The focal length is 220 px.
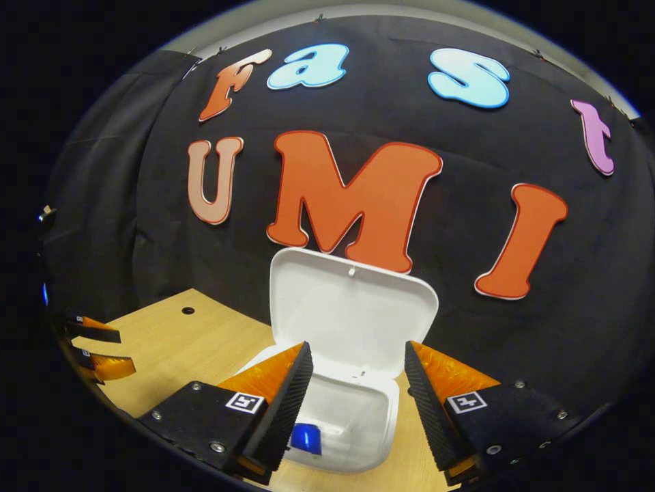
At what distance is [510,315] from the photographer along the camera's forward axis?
338mm

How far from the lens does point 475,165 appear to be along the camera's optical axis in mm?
299

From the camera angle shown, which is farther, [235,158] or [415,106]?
[235,158]

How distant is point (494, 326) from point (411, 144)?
17.87 inches

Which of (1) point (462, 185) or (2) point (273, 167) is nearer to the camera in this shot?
(1) point (462, 185)

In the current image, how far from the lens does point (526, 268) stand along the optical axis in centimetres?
30.5

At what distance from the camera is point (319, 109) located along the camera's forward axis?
0.372m

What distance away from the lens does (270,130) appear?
0.424m

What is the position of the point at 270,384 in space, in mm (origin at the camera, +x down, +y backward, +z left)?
(75, -89, 31)

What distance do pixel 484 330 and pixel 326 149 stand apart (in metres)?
0.539

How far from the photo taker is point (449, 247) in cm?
36.4

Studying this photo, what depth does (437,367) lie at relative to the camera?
0.093m

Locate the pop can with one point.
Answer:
(306, 439)

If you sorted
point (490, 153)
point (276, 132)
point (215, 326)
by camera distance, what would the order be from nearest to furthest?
point (490, 153)
point (276, 132)
point (215, 326)

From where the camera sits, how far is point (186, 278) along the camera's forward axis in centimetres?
77.3

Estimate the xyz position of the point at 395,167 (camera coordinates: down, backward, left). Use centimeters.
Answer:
(-15.5, -35.4, -11.2)

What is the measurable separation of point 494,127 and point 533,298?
15.42 inches

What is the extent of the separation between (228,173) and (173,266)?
1.768 ft
